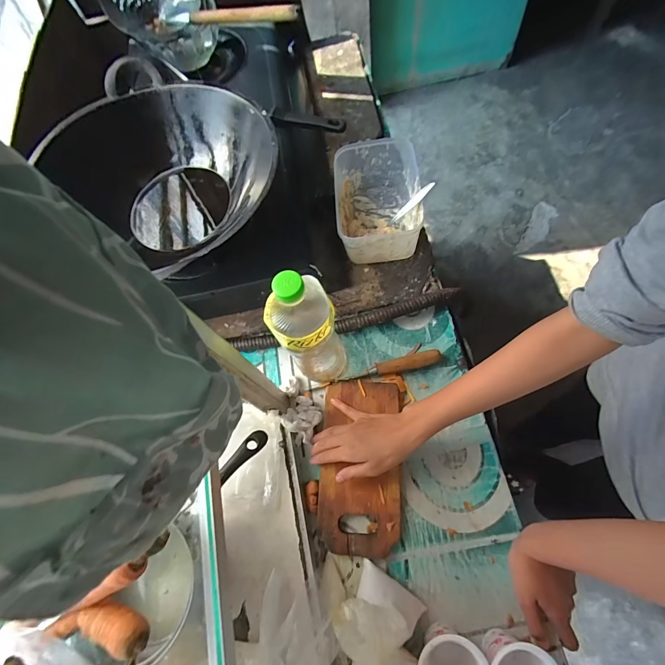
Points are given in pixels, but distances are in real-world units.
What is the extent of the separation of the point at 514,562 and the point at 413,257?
46.6 cm

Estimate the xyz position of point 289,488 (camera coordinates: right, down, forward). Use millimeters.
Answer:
(-58, 213, 459)

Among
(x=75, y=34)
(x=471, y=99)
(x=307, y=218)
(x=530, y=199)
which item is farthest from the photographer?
(x=471, y=99)

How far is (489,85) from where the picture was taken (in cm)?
197.3

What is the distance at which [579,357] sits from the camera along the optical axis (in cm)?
33.9

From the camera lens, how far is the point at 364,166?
64.6 cm

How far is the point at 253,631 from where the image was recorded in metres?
0.40

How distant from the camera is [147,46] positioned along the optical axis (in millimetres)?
676

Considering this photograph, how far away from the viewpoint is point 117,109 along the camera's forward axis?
54.9cm

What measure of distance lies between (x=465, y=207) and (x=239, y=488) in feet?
5.16

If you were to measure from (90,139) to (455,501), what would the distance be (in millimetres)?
754

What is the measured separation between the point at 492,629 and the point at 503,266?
132.0cm

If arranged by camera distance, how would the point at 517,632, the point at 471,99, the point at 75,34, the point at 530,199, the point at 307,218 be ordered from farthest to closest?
1. the point at 471,99
2. the point at 530,199
3. the point at 75,34
4. the point at 307,218
5. the point at 517,632

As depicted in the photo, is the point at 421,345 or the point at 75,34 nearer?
the point at 421,345

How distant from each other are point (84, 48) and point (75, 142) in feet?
1.21

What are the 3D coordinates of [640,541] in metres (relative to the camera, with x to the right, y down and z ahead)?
(0.246, 0.167, 0.261)

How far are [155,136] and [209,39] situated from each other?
278 mm

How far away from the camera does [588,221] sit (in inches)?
59.42

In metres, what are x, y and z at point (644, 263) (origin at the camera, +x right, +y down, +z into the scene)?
(0.236, -0.052, 0.256)

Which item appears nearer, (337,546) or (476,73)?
(337,546)

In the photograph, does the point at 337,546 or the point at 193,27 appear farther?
the point at 193,27

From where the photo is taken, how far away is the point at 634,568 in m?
0.26

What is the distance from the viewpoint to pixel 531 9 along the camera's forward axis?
1.91m
